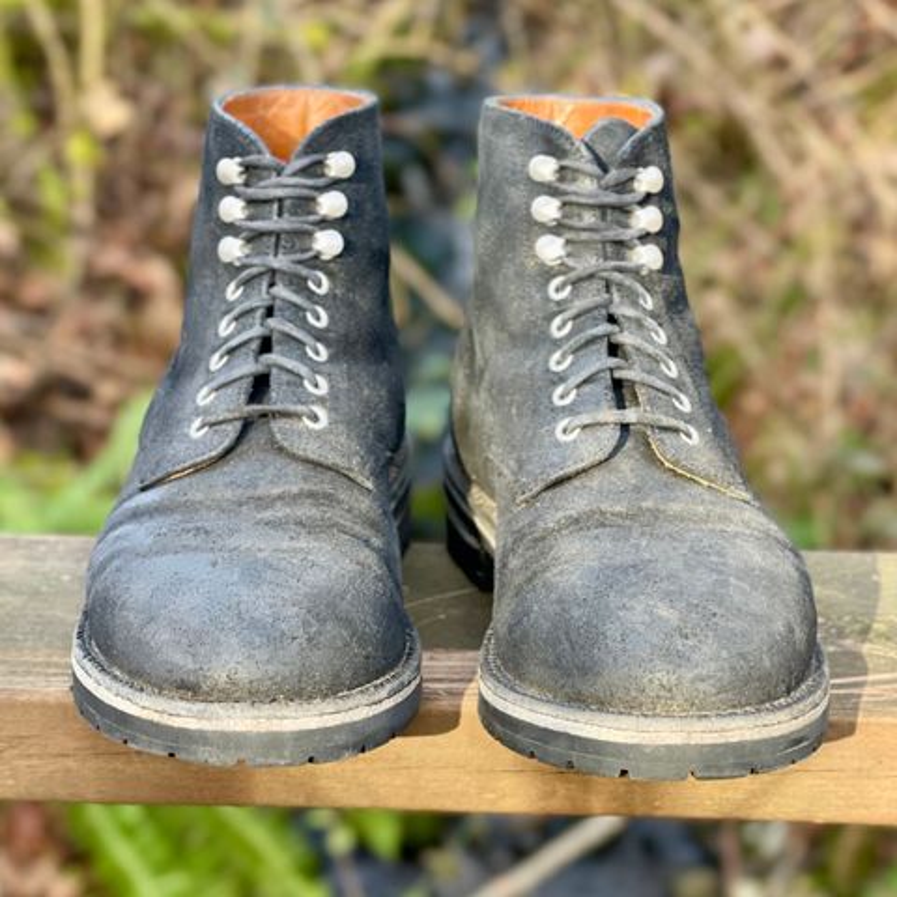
Q: How far is the pair of boots at [527, 469] from the boot shaft at [286, 290]?
A: 11.5 cm
Q: Which is nearest the camera out of the lug outsole at [632, 746] and pixel [208, 279]?
A: the lug outsole at [632, 746]
Q: Please give distance of the black suede boot at [615, 473] from the lug outsole at [632, 746].
A: 11.8 cm
Q: How far back from the lens is pixel [303, 215]?
A: 84.0 cm
Q: The pair of boots at [527, 469] — depth?
A: 81.7 cm
